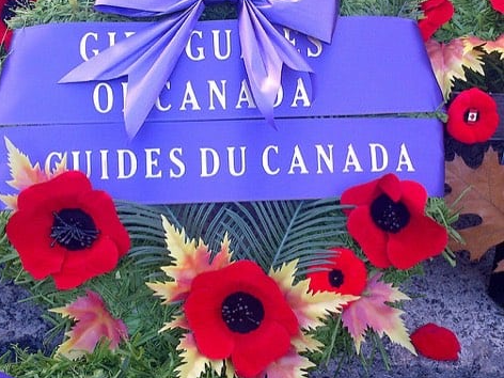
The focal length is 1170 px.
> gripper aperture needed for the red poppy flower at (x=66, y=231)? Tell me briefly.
Looks like 9.1 cm.
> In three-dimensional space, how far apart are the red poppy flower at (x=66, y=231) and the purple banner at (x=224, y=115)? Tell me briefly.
Somewhere around 15.9 cm.
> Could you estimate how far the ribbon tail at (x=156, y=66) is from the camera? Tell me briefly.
It's roughly 95.0 cm from the lens.
